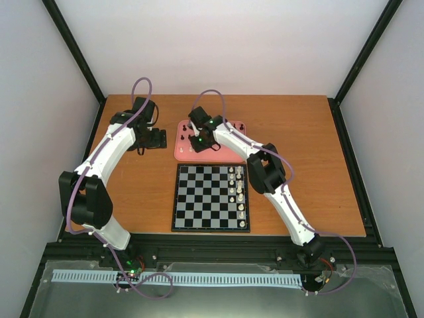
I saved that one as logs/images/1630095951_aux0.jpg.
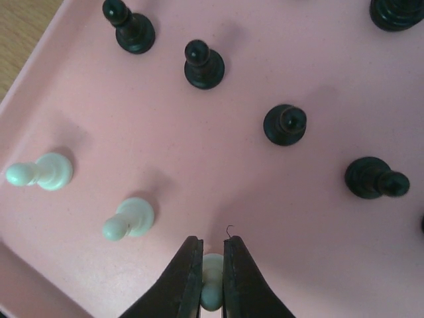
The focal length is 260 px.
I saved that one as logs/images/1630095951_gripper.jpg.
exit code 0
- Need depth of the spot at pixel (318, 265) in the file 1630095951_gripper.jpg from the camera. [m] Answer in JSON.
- {"value_m": 0.101}
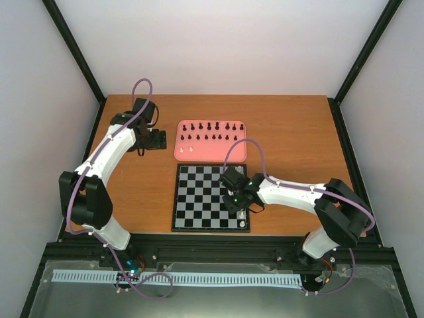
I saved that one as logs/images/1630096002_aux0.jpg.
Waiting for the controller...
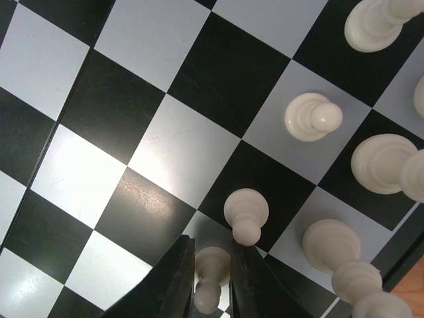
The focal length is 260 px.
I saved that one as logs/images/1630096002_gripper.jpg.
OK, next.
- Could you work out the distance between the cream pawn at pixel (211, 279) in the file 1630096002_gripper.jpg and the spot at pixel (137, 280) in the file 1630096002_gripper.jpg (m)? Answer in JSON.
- {"value_m": 0.038}
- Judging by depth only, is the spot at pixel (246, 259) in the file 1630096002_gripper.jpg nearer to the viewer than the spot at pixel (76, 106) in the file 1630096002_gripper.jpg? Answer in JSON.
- {"value": true}
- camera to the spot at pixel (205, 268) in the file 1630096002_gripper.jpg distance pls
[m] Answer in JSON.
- {"value_m": 0.092}
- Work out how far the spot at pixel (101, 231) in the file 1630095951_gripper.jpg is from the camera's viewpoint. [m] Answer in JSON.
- {"value_m": 0.111}
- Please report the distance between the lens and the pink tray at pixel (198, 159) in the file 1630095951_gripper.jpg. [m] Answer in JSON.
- {"value_m": 0.105}
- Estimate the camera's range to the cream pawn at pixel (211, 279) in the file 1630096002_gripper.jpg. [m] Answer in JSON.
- {"value_m": 0.087}
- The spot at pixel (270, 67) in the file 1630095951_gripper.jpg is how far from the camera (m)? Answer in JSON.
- {"value_m": 0.101}
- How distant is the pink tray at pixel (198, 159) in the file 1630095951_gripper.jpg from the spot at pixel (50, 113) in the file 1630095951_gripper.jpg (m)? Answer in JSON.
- {"value_m": 0.068}
